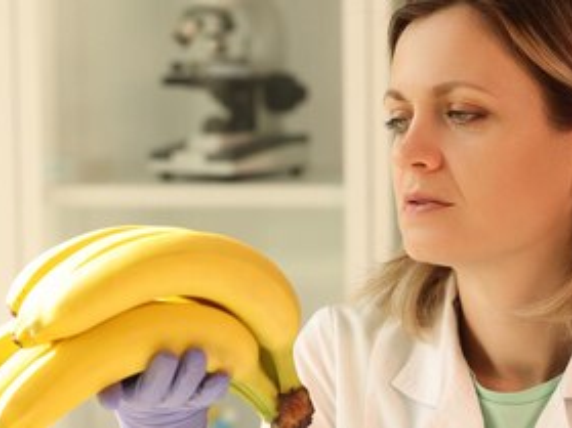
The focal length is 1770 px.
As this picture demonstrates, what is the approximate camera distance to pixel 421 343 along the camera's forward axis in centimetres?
171

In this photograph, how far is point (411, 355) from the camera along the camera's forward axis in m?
1.71

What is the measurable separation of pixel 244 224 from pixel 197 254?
169 cm

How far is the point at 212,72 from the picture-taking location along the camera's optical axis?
111 inches

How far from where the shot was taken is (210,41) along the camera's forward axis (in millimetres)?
2800

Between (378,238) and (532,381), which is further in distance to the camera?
(378,238)

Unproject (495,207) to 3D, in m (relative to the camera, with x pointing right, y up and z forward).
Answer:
(0.18, 0.01, 1.53)

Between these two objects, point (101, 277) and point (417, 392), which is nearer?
point (101, 277)

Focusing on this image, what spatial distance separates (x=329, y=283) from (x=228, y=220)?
0.20 m

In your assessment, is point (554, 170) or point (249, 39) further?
point (249, 39)

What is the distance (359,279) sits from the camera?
106 inches

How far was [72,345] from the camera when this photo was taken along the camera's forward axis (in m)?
1.18

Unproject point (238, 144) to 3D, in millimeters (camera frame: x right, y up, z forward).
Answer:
(-74, 110, 2800)

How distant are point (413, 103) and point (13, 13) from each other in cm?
135

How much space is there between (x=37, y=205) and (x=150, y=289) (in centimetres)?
161

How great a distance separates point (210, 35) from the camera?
2794 mm

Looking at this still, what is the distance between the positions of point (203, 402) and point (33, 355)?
0.13 m

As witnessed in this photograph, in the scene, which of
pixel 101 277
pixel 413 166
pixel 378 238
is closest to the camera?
pixel 101 277

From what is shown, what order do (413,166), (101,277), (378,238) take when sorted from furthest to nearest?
1. (378,238)
2. (413,166)
3. (101,277)

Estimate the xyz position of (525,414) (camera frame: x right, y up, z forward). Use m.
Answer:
(0.22, -0.18, 1.60)

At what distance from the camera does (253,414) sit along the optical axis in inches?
114

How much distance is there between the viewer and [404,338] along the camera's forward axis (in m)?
1.73

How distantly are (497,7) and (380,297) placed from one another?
370 millimetres
